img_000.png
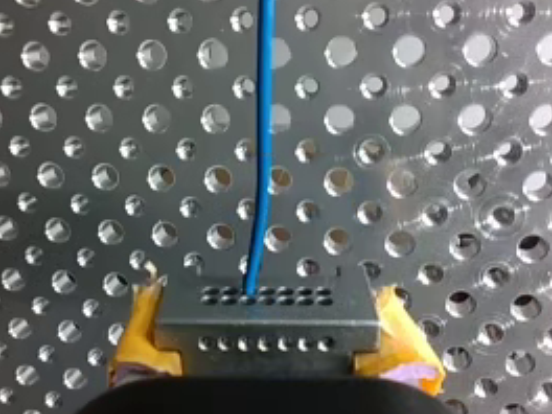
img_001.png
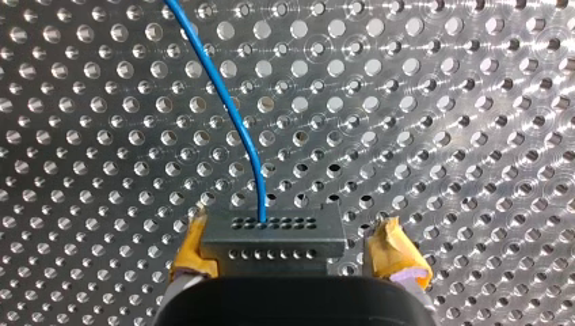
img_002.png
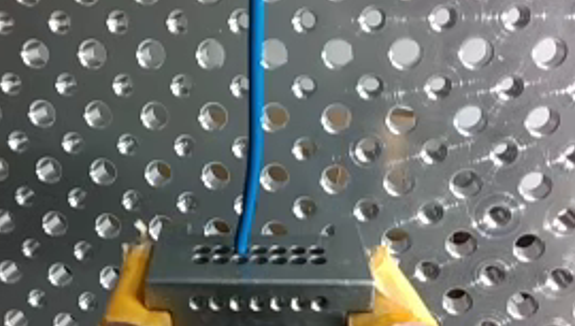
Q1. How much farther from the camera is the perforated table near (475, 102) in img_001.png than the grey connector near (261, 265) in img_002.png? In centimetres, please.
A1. 10.6 cm

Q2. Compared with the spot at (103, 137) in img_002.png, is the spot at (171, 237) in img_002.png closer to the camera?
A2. yes

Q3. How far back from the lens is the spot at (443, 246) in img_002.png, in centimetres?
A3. roughly 21.1 cm

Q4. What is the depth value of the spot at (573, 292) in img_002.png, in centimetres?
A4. roughly 20.9 cm

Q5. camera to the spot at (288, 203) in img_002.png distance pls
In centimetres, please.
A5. roughly 21.3 cm

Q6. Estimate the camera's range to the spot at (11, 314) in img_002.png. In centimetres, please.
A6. roughly 23.9 cm

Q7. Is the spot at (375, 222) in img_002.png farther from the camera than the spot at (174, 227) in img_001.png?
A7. no

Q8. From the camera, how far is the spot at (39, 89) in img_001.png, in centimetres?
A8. roughly 24.4 cm

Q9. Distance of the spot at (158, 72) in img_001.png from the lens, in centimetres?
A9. roughly 23.5 cm

